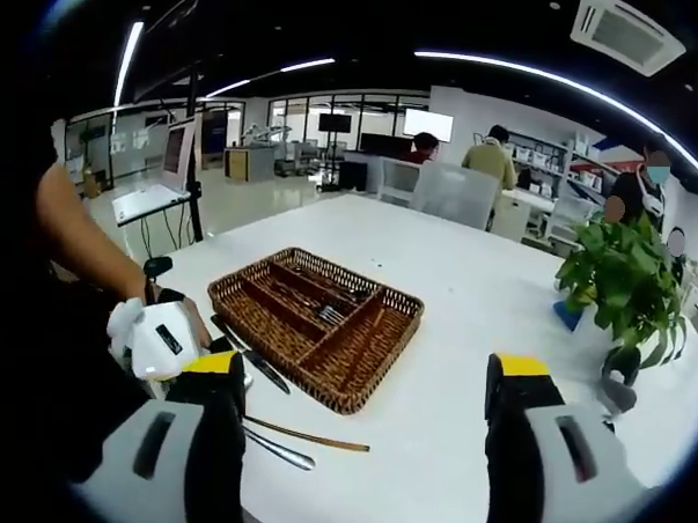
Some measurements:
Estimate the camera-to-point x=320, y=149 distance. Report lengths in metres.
5.56 meters
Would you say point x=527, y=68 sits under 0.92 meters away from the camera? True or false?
false
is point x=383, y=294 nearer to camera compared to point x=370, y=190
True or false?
true
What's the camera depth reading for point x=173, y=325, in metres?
0.17 meters
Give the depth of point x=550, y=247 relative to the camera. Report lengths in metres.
2.26 meters
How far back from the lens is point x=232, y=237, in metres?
0.73 meters
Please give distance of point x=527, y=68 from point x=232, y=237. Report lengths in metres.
3.89 meters
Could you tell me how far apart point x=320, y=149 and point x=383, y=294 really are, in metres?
5.86 meters
